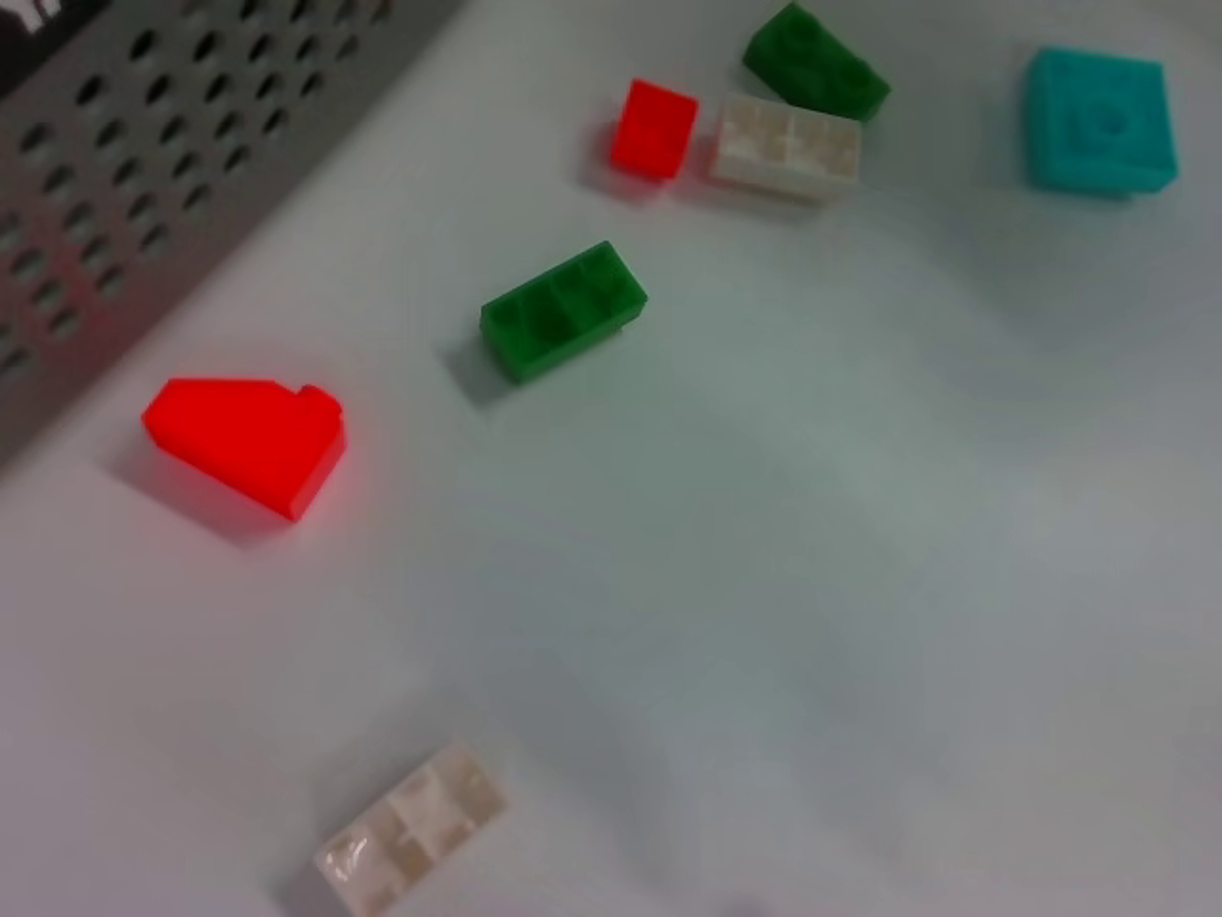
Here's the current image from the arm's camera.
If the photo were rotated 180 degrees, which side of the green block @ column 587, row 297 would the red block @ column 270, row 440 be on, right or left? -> Right.
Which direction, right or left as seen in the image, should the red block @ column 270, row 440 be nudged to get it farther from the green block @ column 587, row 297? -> Left.
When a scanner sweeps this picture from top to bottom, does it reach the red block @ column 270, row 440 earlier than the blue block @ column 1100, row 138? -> No.
